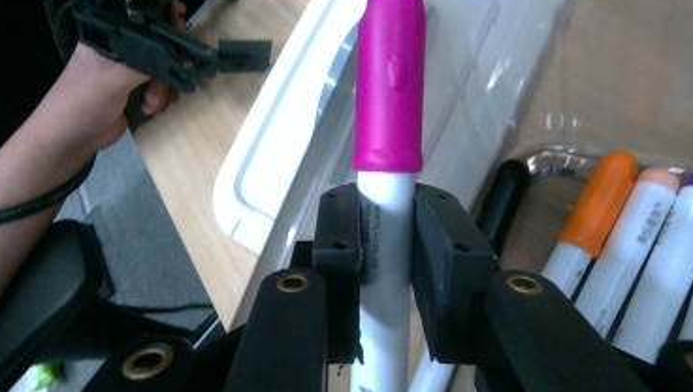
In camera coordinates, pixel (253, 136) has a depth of 11 inches.
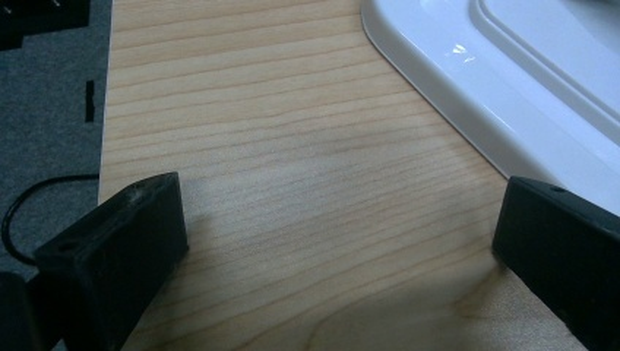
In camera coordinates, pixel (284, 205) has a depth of 4 inches.
